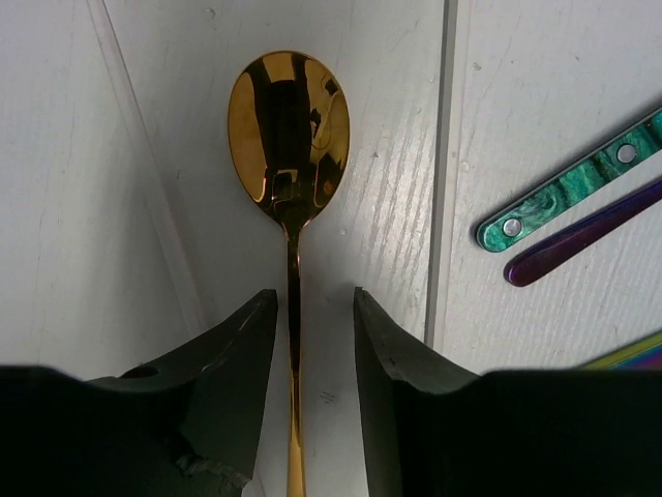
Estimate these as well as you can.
Between the point at (74,93) and the point at (200,42), what's the distance?
(A) 9.4 centimeters
(B) 4.6 centimeters
B

Compared to the point at (624,411), how much farther from the lens is the point at (200,42)?
(A) 14.8 centimeters
(B) 10.5 centimeters
B

In three-dimensional space, how far apart are the point at (18,23) and the point at (17,117)?
(A) 3.0 centimeters
(B) 6.1 centimeters
(C) 12.4 centimeters
A

